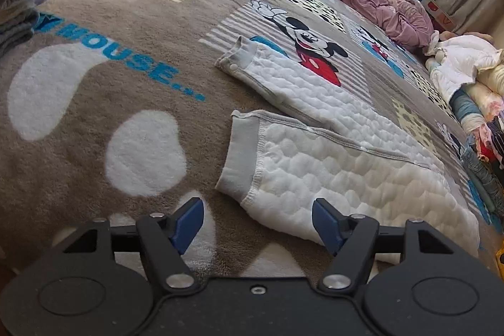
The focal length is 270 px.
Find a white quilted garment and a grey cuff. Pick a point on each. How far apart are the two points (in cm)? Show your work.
White quilted garment: at (284, 188), depth ≈ 21.0 cm
Grey cuff: at (238, 170), depth ≈ 20.2 cm
Difference across the image ≈ 3.9 cm
Depth difference = 21.0 − 20.2 = 0.8 cm
Straight-line distance = √(difference across the image² + depth difference²) = √(3.9² + 0.8²) = 4.0 cm
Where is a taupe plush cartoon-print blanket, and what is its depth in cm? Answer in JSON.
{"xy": [106, 116], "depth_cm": 18.6}
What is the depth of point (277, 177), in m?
0.213
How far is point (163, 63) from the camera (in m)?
0.256
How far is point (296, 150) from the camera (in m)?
0.245
